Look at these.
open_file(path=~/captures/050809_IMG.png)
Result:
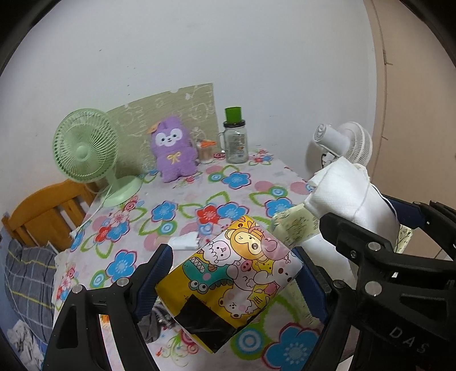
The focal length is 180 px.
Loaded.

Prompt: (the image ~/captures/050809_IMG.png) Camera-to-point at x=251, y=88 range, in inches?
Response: 23 inches

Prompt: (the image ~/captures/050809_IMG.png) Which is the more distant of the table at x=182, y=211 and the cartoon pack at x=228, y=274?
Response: The table

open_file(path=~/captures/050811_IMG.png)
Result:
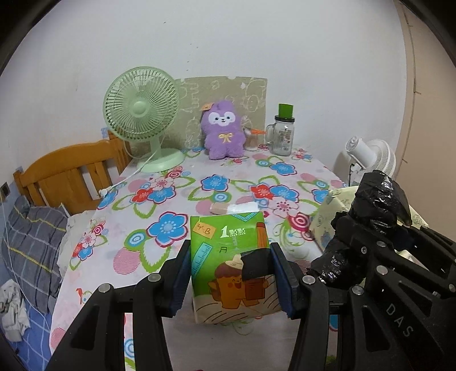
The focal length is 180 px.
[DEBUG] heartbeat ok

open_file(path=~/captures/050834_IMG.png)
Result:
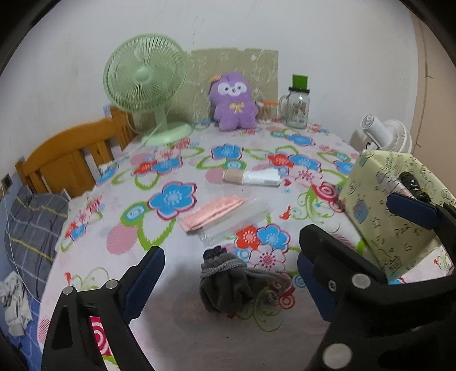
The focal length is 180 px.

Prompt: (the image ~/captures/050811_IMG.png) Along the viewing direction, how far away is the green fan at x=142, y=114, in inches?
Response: 15 inches

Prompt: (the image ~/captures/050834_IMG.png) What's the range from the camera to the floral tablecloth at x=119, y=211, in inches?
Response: 10 inches

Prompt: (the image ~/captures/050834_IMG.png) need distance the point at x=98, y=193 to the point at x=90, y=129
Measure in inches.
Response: 17 inches

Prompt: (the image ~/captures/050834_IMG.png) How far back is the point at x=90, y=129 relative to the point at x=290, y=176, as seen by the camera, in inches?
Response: 7 inches

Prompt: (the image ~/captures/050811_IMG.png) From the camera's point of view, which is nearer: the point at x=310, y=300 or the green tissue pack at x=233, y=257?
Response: The point at x=310, y=300

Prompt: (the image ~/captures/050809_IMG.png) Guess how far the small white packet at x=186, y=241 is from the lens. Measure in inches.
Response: 13 inches

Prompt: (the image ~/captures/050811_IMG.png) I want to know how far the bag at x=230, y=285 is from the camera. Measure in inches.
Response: 4 inches

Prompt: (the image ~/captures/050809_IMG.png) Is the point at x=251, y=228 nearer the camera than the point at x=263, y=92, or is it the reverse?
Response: The point at x=251, y=228

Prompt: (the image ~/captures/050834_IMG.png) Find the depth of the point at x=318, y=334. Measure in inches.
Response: 5 inches

